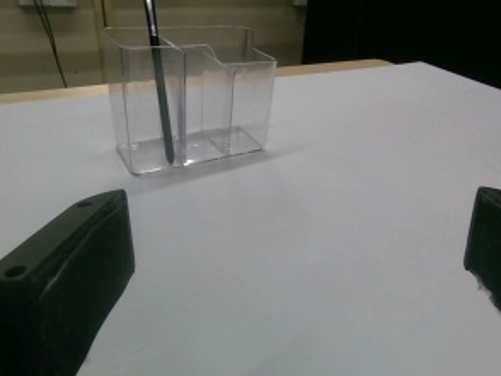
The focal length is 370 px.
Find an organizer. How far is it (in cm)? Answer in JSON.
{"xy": [218, 70], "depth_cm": 28.2}
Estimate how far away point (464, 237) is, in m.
0.274
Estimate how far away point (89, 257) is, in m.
0.069
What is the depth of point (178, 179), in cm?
29.8
